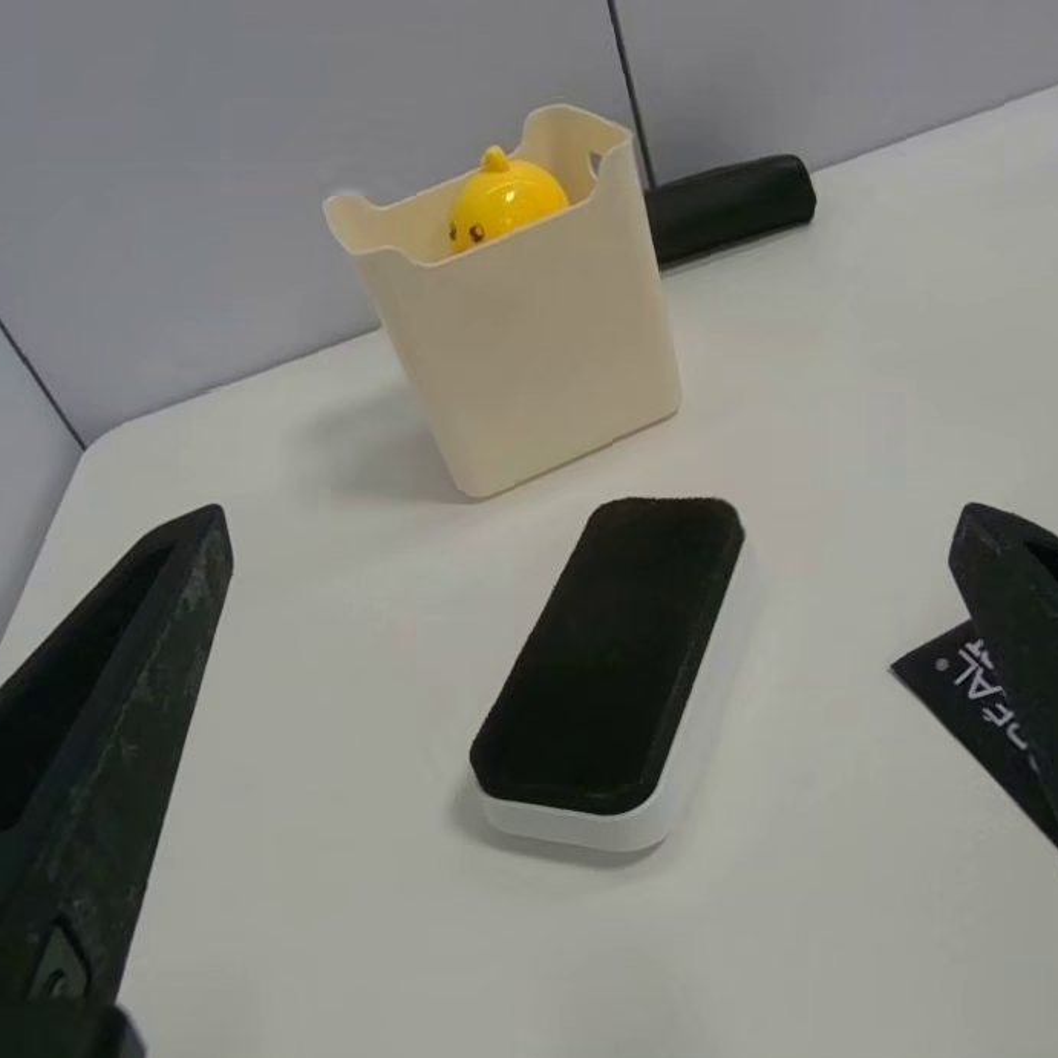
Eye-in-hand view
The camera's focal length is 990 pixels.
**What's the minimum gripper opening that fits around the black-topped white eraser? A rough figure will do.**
Looks like 0.06 m.

